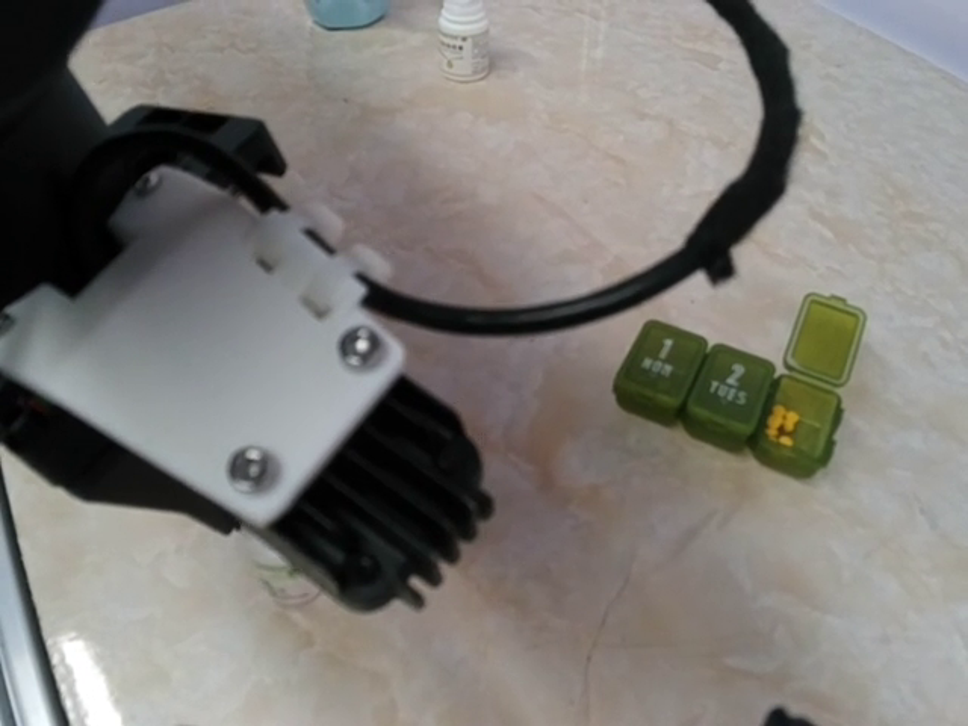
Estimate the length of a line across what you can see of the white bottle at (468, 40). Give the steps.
Real size ≈ 3.2 cm
Opposite edges: (439, 40), (487, 40)
Apparent size = 487 − 439 = 48 px
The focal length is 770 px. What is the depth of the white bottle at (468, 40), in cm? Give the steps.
Distance = focal length × real size ÷ apparent size = 770 × 3.2 ÷ 48 = 51.3 cm
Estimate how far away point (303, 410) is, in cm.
11.4
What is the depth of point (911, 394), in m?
0.325
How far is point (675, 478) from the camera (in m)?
0.296
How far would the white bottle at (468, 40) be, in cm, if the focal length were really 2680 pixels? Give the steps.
Distance = focal length × real size ÷ apparent size = 2680 × 3.2 ÷ 48 = 178.7 cm
